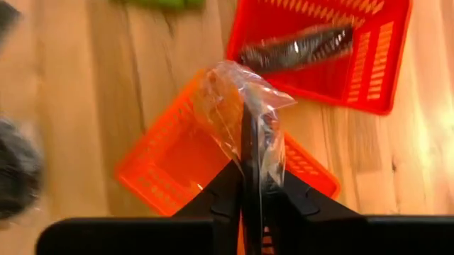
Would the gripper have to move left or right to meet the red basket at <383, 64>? Right
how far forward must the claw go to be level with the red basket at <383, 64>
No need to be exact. About 4 in
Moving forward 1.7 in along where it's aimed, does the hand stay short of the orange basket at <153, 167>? Yes
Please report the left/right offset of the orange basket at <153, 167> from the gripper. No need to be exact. 3 in left
